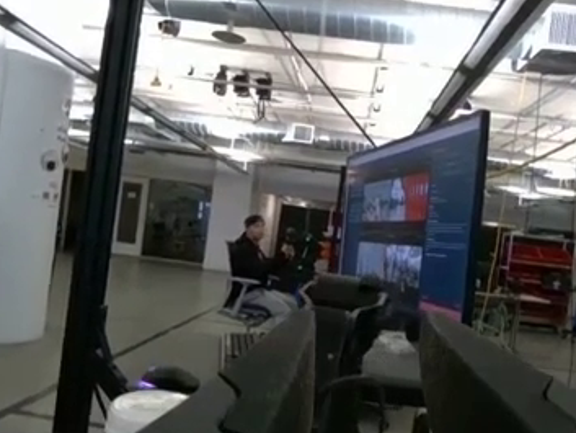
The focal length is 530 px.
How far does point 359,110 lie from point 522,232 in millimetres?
2208

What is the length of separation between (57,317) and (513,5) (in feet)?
14.374

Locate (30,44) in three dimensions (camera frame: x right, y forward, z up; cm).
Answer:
(-213.4, 457.2, 141.9)

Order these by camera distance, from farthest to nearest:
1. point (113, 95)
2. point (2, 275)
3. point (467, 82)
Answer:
point (2, 275), point (467, 82), point (113, 95)

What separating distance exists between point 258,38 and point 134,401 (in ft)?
14.641

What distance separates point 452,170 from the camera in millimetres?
1036

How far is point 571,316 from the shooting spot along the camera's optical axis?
5467mm

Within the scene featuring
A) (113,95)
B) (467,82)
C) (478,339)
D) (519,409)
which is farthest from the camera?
(467,82)

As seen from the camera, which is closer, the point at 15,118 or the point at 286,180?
the point at 15,118

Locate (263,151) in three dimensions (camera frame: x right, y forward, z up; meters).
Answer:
(-0.258, 5.873, 0.710)

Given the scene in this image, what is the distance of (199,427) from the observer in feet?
0.201

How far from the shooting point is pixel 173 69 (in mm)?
5666

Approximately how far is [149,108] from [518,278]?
173.02 inches

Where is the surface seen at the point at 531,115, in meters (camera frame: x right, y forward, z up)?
(2.434, 5.199, 1.012)

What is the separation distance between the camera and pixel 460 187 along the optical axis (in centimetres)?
100.1

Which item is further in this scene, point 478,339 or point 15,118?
point 15,118

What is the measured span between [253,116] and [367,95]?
126.1 centimetres

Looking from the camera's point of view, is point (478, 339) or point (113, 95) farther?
point (113, 95)

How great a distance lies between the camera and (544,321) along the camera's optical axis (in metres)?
5.637

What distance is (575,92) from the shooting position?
487.6 cm

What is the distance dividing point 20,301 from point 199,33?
2.612 metres

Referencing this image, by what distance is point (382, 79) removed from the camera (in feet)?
17.448

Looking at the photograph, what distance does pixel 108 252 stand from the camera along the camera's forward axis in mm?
716
